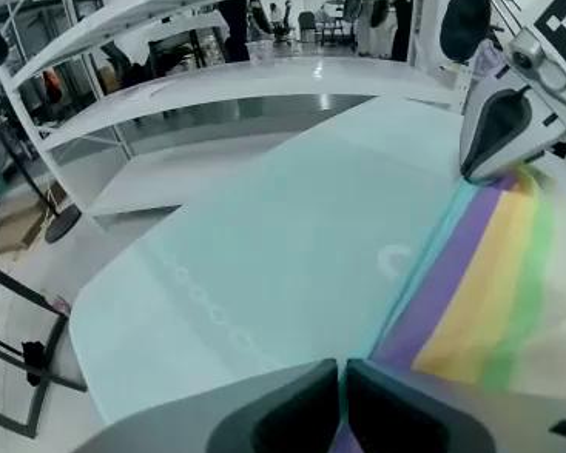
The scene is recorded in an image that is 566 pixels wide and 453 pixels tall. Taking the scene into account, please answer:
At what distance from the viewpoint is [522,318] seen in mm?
100

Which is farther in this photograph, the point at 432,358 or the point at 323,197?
the point at 323,197

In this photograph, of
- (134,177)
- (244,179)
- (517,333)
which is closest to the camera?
(517,333)

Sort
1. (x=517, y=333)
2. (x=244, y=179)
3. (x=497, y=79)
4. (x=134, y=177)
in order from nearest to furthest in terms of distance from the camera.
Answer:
(x=517, y=333)
(x=497, y=79)
(x=244, y=179)
(x=134, y=177)

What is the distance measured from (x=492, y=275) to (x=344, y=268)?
113mm

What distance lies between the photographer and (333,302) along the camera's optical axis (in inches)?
5.88

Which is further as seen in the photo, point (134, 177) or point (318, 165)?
point (134, 177)

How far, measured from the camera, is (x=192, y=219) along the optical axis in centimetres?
23.4

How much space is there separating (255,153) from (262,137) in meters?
0.196

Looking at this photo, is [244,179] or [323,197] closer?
[323,197]

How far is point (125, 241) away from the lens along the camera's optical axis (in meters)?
1.302

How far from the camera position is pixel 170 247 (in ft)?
0.697

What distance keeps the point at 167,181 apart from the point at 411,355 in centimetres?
144.2

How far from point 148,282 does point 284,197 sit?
5.72 inches

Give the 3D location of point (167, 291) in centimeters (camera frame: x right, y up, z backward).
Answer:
(-9.4, -5.0, -17.9)

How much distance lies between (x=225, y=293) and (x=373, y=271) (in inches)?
4.38

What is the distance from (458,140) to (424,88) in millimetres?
565

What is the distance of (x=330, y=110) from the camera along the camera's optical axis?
1.432 meters

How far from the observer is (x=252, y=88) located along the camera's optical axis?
0.769m

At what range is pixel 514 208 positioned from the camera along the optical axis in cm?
14.7

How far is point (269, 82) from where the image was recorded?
75.5 cm

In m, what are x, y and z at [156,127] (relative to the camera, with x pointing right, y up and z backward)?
(-1.008, 0.777, -1.740)

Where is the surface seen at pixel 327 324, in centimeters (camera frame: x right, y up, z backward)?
(2.7, -6.3, -14.0)
